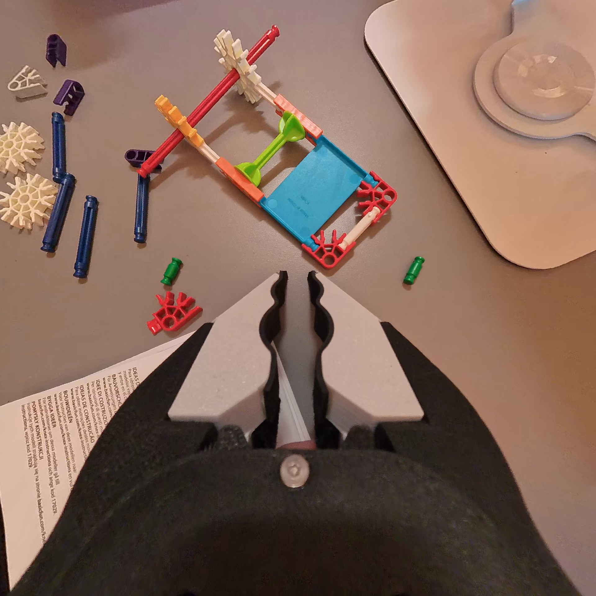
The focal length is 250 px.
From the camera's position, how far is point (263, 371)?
0.07 metres

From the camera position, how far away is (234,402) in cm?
6.6

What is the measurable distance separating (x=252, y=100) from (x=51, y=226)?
158 millimetres

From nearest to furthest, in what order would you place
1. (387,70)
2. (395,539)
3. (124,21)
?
(395,539)
(387,70)
(124,21)

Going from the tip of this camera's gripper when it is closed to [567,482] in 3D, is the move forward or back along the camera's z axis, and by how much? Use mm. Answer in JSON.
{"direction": "back", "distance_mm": 24}

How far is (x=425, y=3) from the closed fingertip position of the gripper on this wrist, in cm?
23.3

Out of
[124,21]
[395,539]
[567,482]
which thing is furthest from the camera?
[124,21]

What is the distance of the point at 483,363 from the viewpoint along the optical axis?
0.464 feet

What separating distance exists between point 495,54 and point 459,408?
244 mm

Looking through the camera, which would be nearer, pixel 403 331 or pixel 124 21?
pixel 403 331

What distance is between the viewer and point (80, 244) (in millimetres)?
158

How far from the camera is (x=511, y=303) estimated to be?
147mm

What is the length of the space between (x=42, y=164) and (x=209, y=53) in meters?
0.15

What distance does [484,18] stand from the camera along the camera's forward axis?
185 millimetres

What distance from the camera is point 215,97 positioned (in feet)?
0.54

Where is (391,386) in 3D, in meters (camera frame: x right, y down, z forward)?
(0.027, 0.025, 0.071)

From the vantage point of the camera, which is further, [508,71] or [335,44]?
[335,44]

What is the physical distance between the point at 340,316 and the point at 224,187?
0.13 m

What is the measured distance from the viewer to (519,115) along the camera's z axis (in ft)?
0.54

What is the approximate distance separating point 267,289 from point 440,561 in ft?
0.31

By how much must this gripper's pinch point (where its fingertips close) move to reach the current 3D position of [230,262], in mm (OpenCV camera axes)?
(-43, -8, 6)

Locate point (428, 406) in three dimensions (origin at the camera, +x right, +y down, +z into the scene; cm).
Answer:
(3.4, 2.9, 6.6)

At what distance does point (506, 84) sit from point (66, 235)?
1.005 feet

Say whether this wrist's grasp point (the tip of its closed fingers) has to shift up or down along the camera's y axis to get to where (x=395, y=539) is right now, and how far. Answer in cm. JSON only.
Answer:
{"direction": "down", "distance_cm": 5.5}

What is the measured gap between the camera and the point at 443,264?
0.15 m

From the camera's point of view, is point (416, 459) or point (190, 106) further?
point (190, 106)

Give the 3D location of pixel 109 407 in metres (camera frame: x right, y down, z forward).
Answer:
(-0.098, 0.057, 0.130)
